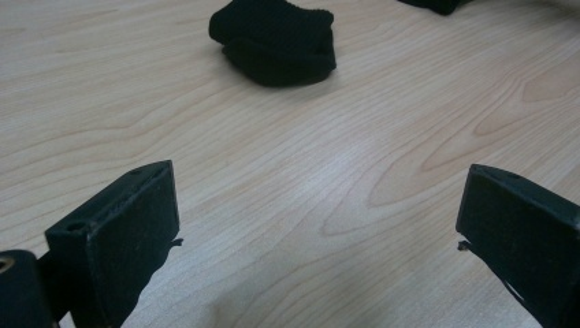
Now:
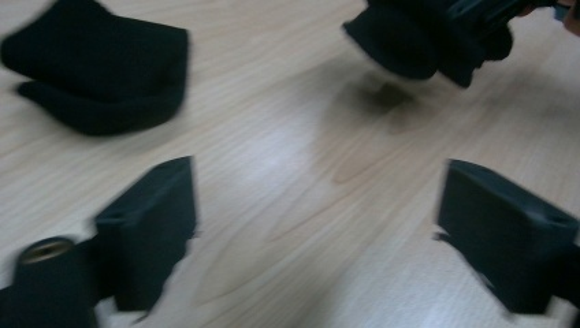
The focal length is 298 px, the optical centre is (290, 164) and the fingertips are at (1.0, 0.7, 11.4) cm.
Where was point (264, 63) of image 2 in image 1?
[395, 42]
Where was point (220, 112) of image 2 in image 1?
[365, 76]
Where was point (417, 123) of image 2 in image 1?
[554, 94]
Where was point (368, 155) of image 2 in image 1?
[504, 116]
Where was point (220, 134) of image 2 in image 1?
[368, 92]
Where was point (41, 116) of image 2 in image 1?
[231, 72]
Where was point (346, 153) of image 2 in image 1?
[483, 114]
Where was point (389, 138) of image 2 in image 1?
[524, 104]
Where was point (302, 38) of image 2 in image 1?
[426, 25]
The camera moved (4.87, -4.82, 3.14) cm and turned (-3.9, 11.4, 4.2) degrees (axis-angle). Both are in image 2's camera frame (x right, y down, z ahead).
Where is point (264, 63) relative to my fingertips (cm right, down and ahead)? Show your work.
Match in image 1: (395, 42)
Lens distortion: small
Corrected for the turn = (395, 42) rotated by (3.9, -11.4, -4.2) degrees = (325, 19)
Shift in x = 325 − 264 = 61 px
Pixels from centre = 325 − 290 = 35 px
Depth = (focal length × move right − pixels from centre × move ahead) ÷ shift = (298 × 4.87 − 35 × 3.14) ÷ 61 = (1451.26 − 109.9) ÷ 61 = 1341.36 ÷ 61 = 22.0 cm
Right of the camera = (x − centre x) × depth ÷ focal length = (264 − 290) × 22.0 ÷ 298 = -1.9 cm
Down from the camera = (y − centre y) × depth ÷ focal length = (63 − 164) × 22.0 ÷ 298 = -7.5 cm
From the fingertips = (right, down, depth) − fingertips = (-1.9, -7.5, 22.0) − (1.0, 0.7, 11.4) = (-2.9, -8.2, 10.6) cm
Would closing now pinch that exact spot? no
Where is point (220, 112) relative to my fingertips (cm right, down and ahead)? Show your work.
Match in image 1: (365, 76)
Lens distortion: small
Corrected for the turn = (365, 76) rotated by (3.9, -11.4, -4.2) degrees = (298, 53)
Shift in x = 298 − 220 = 78 px
Pixels from centre = 298 − 290 = 8 px
Depth = (focal length × move right − pixels from centre × move ahead) ÷ shift = (298 × 4.87 − 8 × 3.14) ÷ 78 = (1451.26 − 25.12) ÷ 78 = 1426.14 ÷ 78 = 18.3 cm
Right of the camera = (x − centre x) × depth ÷ focal length = (220 − 290) × 18.3 ÷ 298 = -4.3 cm
Down from the camera = (y − centre y) × depth ÷ focal length = (112 − 164) × 18.3 ÷ 298 = -3.2 cm
From the fingertips = (right, down, depth) − fingertips = (-4.3, -3.2, 18.3) − (1.0, 0.7, 11.4) = (-5.3, -3.9, 6.9) cm
Would closing now pinch that exact spot? no
